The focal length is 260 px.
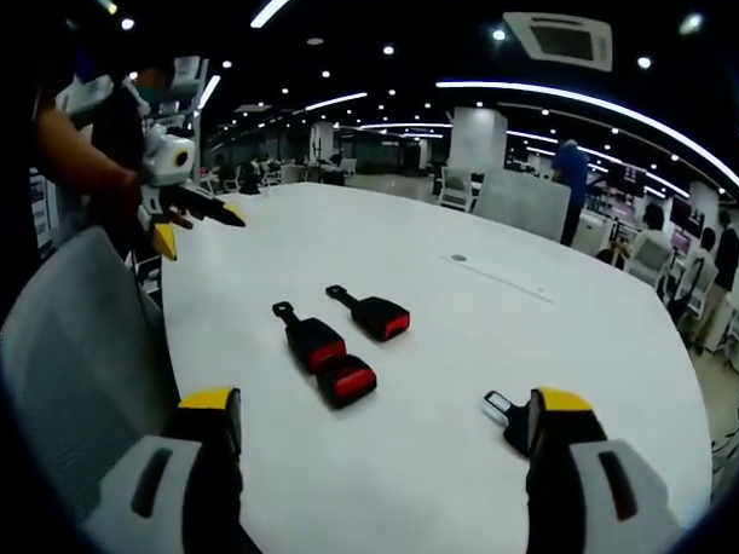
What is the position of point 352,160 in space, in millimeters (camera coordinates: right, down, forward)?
(-392, -2640, 5358)

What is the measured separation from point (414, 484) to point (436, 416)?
0.249 ft

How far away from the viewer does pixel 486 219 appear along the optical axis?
107.1 cm

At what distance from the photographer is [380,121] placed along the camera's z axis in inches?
215.27

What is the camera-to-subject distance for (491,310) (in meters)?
0.389

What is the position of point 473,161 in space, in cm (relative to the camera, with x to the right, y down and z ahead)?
(210.9, -236.8, 453.7)

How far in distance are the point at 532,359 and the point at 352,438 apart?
25.2cm

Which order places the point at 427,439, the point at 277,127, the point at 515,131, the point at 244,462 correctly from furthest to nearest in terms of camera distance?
the point at 277,127
the point at 515,131
the point at 427,439
the point at 244,462

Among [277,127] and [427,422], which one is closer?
[427,422]

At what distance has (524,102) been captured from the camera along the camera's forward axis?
335.3 centimetres

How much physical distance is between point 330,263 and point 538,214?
92.7cm

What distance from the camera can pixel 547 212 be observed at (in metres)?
0.879

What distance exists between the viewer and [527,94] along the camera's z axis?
10.182 ft

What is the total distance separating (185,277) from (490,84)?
4815mm

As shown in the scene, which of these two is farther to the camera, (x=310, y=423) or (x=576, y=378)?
(x=576, y=378)

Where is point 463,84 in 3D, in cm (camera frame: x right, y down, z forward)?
(165.5, -345.3, 336.7)

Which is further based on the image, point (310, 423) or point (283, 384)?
point (283, 384)

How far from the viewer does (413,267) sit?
519 mm

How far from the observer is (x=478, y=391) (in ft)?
0.795

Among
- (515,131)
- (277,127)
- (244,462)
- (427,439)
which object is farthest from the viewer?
(277,127)

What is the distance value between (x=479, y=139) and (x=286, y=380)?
552.2 centimetres

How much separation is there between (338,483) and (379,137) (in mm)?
6487

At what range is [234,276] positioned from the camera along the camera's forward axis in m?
0.447
